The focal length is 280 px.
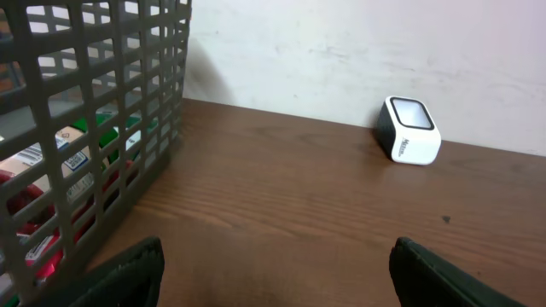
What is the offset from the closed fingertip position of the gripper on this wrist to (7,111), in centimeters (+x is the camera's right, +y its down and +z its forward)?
(-12.6, -5.4, 3.5)

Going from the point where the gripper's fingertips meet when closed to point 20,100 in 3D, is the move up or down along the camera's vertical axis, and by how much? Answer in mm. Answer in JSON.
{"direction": "up", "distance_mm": 60}

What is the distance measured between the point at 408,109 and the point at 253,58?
31.8 centimetres

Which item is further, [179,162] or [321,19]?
[321,19]

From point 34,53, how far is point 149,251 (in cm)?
12.5

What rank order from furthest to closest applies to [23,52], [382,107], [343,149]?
1. [382,107]
2. [343,149]
3. [23,52]

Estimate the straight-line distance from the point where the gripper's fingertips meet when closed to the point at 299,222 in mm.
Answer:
251

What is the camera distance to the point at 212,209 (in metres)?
0.336

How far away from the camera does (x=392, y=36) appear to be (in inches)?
20.68

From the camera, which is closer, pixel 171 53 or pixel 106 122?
pixel 106 122

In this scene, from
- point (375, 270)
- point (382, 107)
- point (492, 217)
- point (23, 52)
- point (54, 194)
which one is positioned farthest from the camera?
point (382, 107)

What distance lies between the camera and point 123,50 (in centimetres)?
22.7

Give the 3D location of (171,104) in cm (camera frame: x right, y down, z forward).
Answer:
(-14.2, -6.7, 37.7)

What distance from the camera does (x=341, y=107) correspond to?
603mm

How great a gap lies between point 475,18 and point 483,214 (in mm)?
356

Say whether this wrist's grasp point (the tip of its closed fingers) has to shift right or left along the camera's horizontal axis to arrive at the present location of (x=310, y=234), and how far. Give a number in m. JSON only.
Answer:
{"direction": "right", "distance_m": 0.042}

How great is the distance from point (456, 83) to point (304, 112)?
31.4cm

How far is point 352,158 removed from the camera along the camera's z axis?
491 millimetres

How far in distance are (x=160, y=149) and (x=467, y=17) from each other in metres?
0.577

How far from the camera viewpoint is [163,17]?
0.932 ft

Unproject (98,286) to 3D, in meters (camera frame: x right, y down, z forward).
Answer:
(-0.042, 0.031, 0.065)

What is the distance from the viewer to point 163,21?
0.286 metres

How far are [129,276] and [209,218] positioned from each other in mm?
251

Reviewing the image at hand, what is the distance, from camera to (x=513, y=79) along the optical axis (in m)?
0.550

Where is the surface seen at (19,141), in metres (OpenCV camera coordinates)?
(-0.132, -0.007, 0.142)

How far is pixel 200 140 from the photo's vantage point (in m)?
0.467
